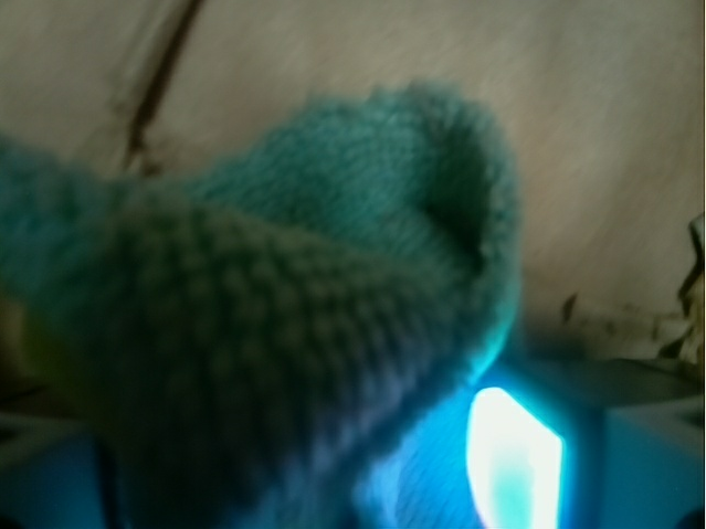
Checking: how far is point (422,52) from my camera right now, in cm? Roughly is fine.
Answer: 5
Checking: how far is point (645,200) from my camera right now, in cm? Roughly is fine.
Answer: 6
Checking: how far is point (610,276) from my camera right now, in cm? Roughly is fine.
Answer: 6
